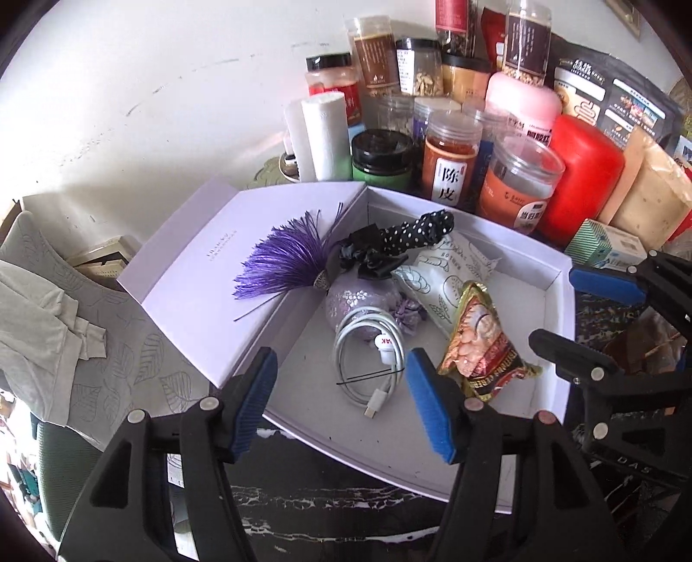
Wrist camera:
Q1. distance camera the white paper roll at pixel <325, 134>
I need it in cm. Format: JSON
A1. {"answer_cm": 26.2}

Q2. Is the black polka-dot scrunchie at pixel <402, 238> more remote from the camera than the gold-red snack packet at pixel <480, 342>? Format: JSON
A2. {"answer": true}

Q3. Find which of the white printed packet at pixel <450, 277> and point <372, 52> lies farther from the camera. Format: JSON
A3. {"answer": "point <372, 52>"}

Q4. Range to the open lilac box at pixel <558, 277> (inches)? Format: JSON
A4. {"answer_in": 7.7}

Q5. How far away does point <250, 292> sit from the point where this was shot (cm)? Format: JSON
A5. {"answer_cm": 19.7}

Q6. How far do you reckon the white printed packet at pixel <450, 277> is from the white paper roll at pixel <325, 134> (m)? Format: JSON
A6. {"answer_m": 0.199}

